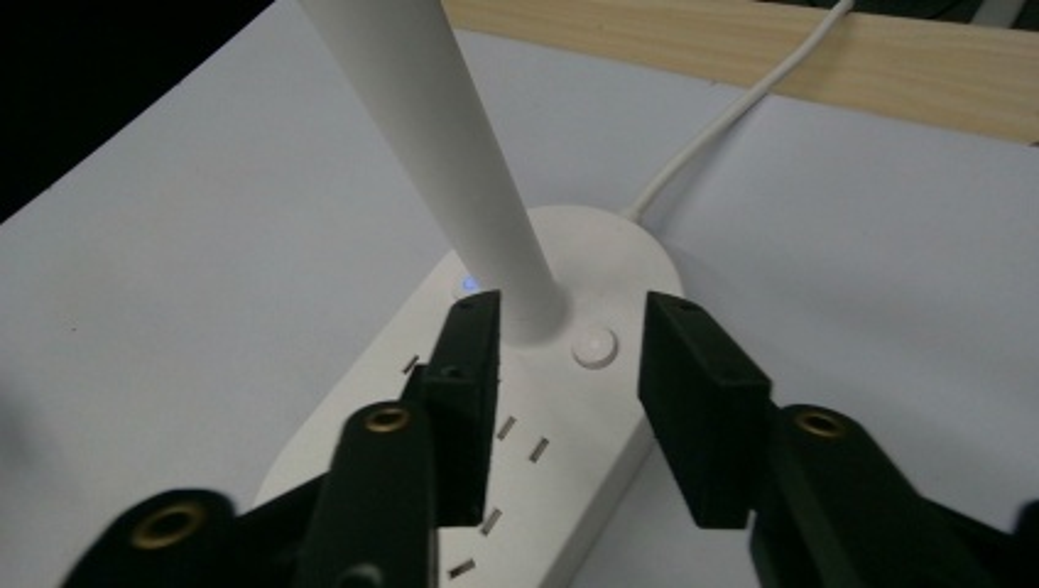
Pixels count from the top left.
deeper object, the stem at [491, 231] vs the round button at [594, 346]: round button
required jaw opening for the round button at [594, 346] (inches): 0.5
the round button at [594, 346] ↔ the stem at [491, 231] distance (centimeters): 5.7
